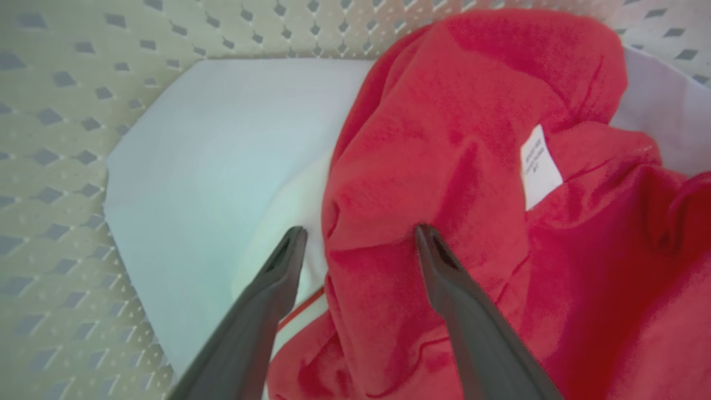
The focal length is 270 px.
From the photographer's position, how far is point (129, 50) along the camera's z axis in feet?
0.33

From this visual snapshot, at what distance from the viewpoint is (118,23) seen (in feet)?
0.30

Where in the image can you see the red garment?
(471, 166)

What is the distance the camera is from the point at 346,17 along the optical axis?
126 millimetres

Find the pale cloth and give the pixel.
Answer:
[211,138]

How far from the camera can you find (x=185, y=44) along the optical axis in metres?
0.12

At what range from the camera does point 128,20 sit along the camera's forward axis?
9.3cm

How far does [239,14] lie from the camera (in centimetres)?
11.4

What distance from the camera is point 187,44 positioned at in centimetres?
11.5

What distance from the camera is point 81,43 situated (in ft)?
0.28

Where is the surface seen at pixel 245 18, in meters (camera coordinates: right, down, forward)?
(-0.048, -0.085, 0.116)
